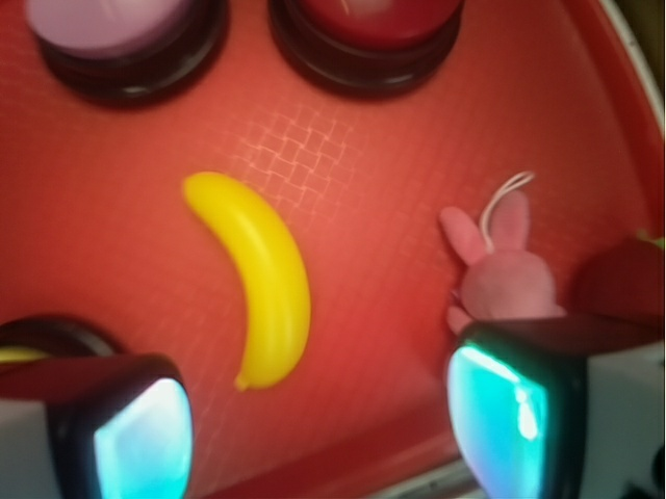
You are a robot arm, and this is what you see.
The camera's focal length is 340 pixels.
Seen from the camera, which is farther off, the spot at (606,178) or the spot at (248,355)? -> spot at (606,178)
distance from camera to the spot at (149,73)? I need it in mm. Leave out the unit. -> 131
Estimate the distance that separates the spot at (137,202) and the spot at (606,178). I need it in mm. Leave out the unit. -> 224
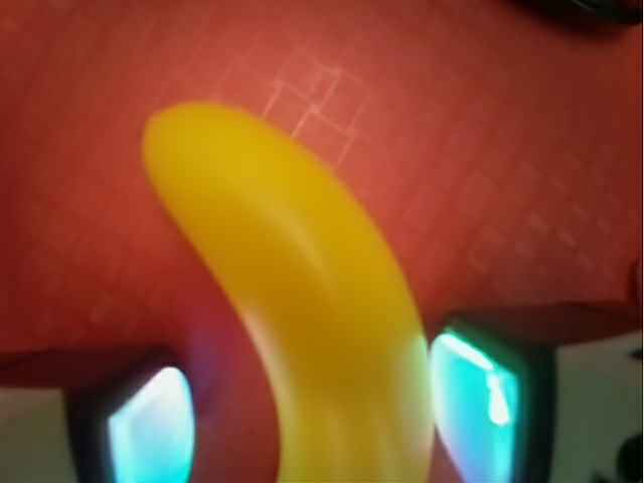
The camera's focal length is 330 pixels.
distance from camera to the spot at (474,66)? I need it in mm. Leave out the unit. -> 65
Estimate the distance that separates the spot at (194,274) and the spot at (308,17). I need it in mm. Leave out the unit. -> 53
